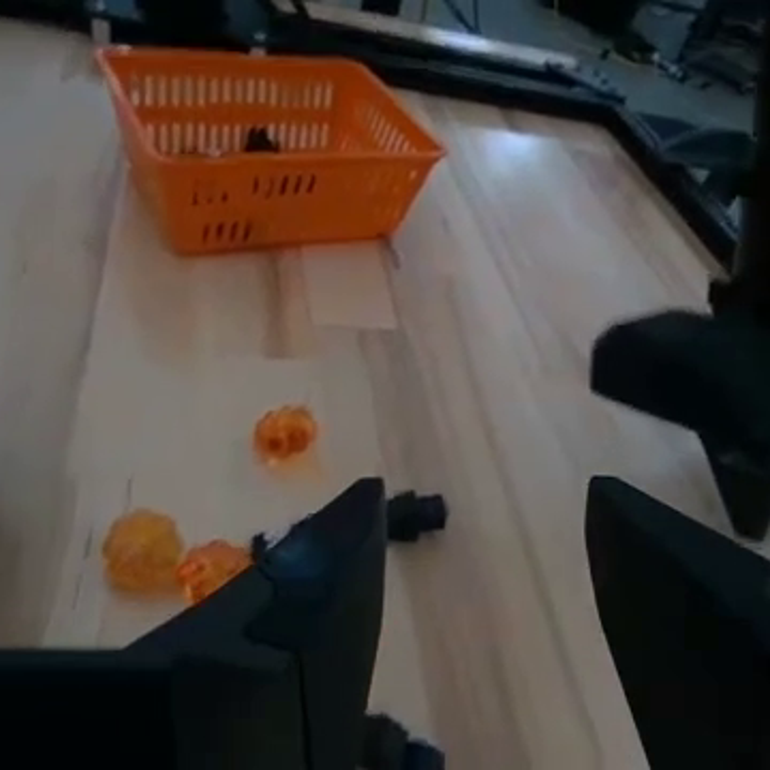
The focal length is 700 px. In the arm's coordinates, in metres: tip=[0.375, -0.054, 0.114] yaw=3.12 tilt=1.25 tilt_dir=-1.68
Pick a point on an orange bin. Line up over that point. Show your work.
Orange bin: at (321, 191)
Where the gripper would land: below the image
Error right in the image ≈ -0.040 m
Error up in the image ≈ 0.254 m
Image right, in the arm's axes = (cos(yaw), sin(yaw)) = (cos(3.12), sin(3.12)) = (-1.000, 0.022)
Image up, in the arm's axes = (-sin(yaw), cos(yaw)) = (-0.022, -1.000)
Move = error right × image right + error up × image up = -0.040 × (-1.000, 0.022) + 0.254 × (-0.022, -1.000) = (0.034, -0.255) m
Target = tip + move = (0.375, -0.054) + (0.034, -0.255) = (0.409, -0.309) m
Length of the move = √(0.034² + (-0.255)²) = 0.257 m
Lined up before the move (within 0.02 m)? 0.257 ≥ 0.02, so no
